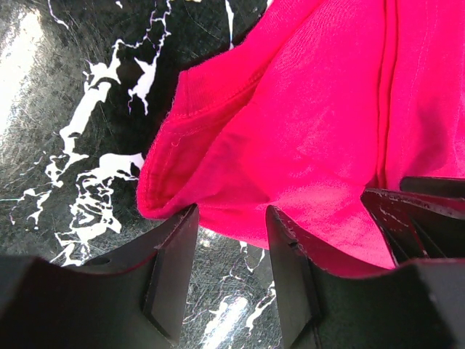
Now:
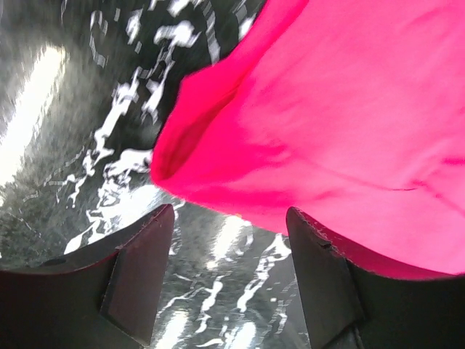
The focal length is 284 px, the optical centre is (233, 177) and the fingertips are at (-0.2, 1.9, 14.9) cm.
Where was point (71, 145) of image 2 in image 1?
[26, 148]
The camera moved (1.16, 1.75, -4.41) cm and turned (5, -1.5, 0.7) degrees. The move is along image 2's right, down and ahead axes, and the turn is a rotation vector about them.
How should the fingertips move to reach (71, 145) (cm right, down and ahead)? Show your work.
In image 1: (26, 148)
Lens distortion: small
With the camera's turn undone = (26, 148) rotated by (-5, 1.5, -0.7) degrees = (38, 176)
Parallax in x = 38 - 71 = -33 px
Pixels from centre = 38 - 233 = -195 px
Depth = (focal length * move right - pixels from centre * move ahead) / parallax = (284 * 1.16 - (-195) * (-4.41)) / (-33) = (329.44 - 859.95) / (-33) = -530.51 / (-33) = 16.1 cm
Right of the camera = (x - centre x) * depth / focal length = (71 - 233) * 16.1 / 284 = -9.2 cm
Down from the camera = (y - centre y) * depth / focal length = (145 - 177) * 16.1 / 284 = -1.8 cm
Offset = (right, down, depth) - fingertips = (-9.2, -1.8, 16.1) - (-0.2, 1.9, 14.9) = (-9.0, -3.7, 1.2) cm
Between the fingers? no
